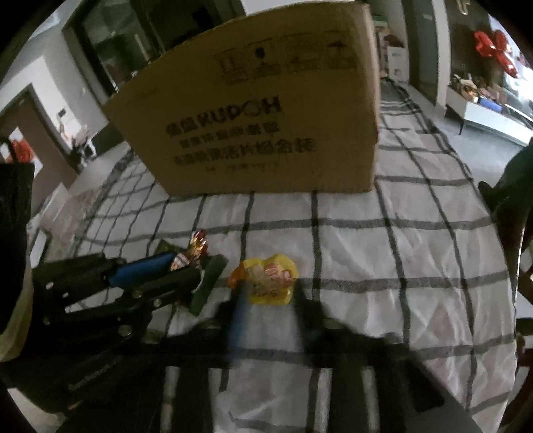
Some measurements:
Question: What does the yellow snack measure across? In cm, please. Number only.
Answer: 2.9

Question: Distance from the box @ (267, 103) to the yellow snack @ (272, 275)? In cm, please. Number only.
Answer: 10.9

